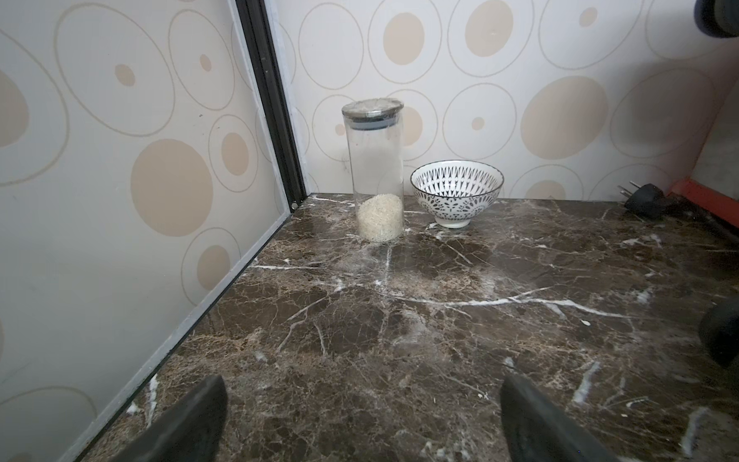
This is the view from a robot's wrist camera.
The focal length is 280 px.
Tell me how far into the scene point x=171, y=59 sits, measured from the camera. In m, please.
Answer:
From where the picture was taken, point x=171, y=59 is about 0.311 m away.
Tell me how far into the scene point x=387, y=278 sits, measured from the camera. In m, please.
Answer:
From where the picture was taken, point x=387, y=278 is about 0.311 m away.
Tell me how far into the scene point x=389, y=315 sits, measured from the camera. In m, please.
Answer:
From where the picture was taken, point x=389, y=315 is about 0.269 m away.
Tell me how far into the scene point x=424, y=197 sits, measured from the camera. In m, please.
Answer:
From where the picture was taken, point x=424, y=197 is about 0.344 m away.
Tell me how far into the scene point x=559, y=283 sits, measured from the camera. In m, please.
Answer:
From where the picture was taken, point x=559, y=283 is about 0.284 m away.
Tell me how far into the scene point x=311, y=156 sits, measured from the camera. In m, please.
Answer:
From where the picture was taken, point x=311, y=156 is about 0.523 m away.
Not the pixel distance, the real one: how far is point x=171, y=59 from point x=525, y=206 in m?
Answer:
The distance separating point x=171, y=59 and point x=525, y=206 is roughly 0.481 m.
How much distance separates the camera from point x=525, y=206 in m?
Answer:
Point x=525, y=206 lies at roughly 0.409 m from the camera.
